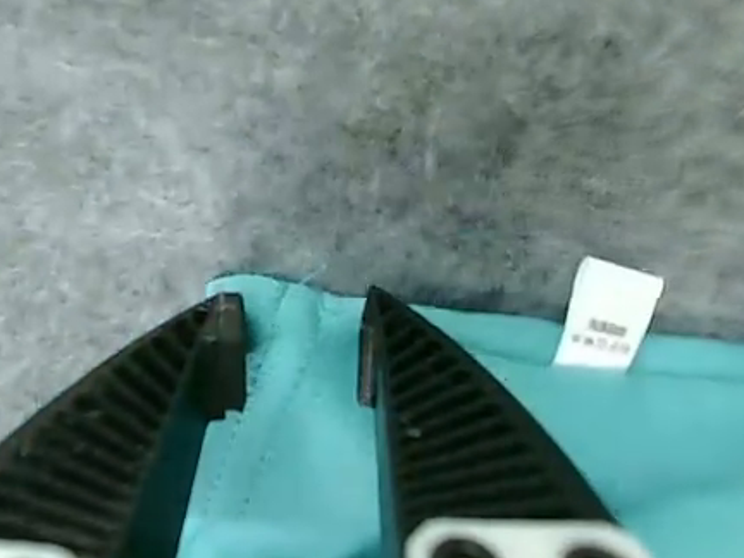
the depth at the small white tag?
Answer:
Around 13.4cm
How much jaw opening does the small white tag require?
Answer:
Around 1.4cm
